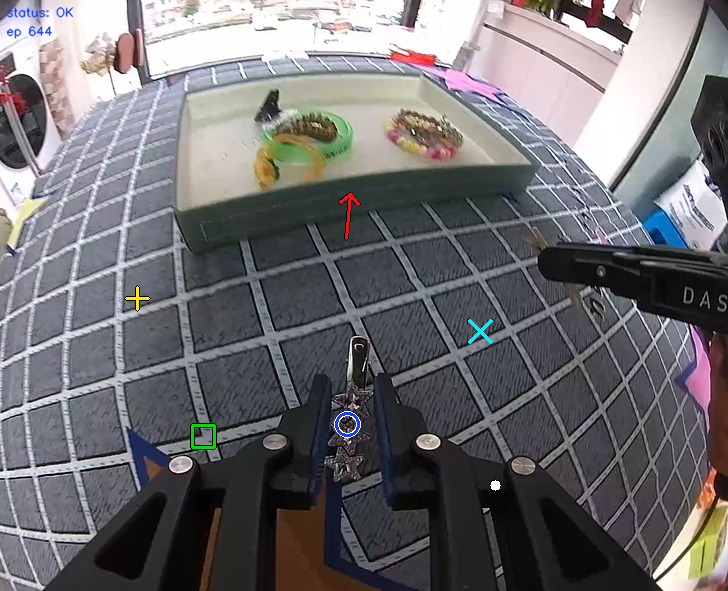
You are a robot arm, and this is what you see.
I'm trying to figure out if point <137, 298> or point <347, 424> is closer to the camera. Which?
Point <347, 424> is the nearer one.
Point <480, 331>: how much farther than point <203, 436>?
About 52mm.
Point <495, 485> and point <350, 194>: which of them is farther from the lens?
Point <350, 194> is further.
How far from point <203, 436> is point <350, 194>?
It comes to 153mm.
